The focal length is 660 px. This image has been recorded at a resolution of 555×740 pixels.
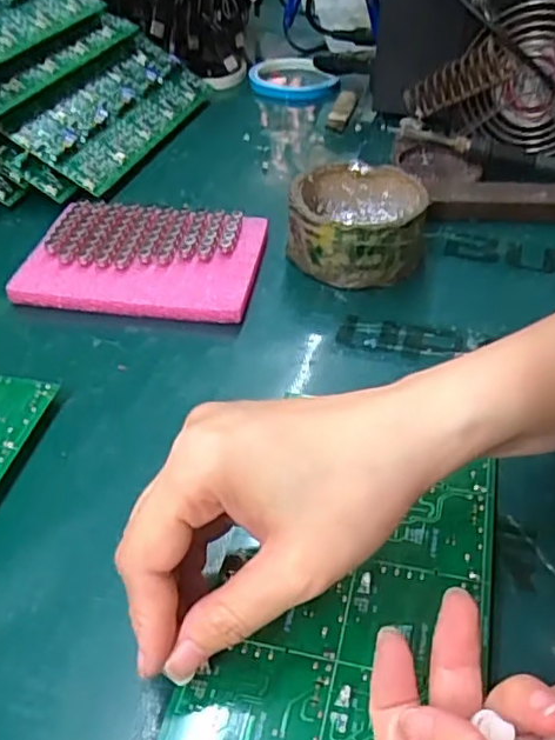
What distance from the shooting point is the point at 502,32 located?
504mm

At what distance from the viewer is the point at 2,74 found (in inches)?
19.84

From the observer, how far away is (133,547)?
20.9 cm

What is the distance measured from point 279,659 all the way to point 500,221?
36.6 centimetres

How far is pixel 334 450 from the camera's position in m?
0.209

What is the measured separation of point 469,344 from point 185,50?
1.476ft

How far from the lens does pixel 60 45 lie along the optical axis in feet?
1.809

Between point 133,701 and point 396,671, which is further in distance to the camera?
point 133,701

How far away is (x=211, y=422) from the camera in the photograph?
0.716 ft

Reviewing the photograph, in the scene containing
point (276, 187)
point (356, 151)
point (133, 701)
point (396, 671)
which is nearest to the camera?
point (396, 671)

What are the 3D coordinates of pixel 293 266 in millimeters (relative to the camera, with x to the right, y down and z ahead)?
(11, -68, 444)

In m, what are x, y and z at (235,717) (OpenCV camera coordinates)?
(-0.015, 0.121, 0.223)

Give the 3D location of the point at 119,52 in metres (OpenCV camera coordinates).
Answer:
(-0.135, -0.271, 0.594)

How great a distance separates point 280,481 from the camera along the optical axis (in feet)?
0.678

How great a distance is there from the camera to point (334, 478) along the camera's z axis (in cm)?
20.6

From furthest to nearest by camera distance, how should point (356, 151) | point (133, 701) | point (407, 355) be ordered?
1. point (356, 151)
2. point (407, 355)
3. point (133, 701)

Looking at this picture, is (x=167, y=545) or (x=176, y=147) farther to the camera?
(x=176, y=147)

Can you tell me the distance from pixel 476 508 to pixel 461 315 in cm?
15.8

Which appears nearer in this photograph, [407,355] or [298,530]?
[298,530]

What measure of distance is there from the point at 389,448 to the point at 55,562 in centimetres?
15.8

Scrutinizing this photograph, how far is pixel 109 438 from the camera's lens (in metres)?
0.333

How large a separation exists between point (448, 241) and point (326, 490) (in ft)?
1.036

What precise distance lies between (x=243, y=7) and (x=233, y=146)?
0.607ft
